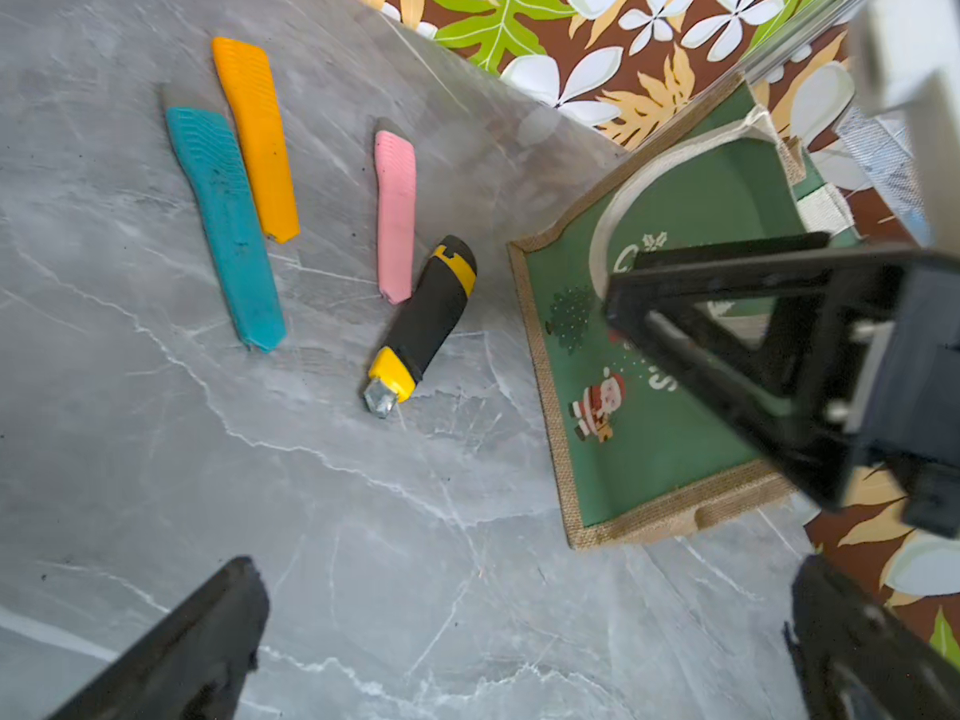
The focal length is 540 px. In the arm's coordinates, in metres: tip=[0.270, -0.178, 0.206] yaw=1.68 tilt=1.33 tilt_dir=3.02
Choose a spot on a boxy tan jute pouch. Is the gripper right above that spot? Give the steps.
Boxy tan jute pouch: pixel (632, 459)
Spot straight below the gripper: (164, 717)
Offset right in the image ≈ 0.223 m
Offset up in the image ≈ 0.150 m
Image right, in the arm's axes = (cos(yaw), sin(yaw)) = (cos(1.68), sin(1.68)) = (-0.109, 0.994)
Image up, in the arm's axes = (-sin(yaw), cos(yaw)) = (-0.994, -0.109)
Move = offset right × image right + offset up × image up = 0.223 × (-0.109, 0.994) + 0.150 × (-0.994, -0.109) = (-0.173, 0.205) m
New position = tip + move = (0.270, -0.178) + (-0.173, 0.205) = (0.097, 0.027) m
Distance to move = √((-0.173)² + 0.205²) = 0.268 m
Lined up (within 0.02 m)? 0.268 ≥ 0.02, so no
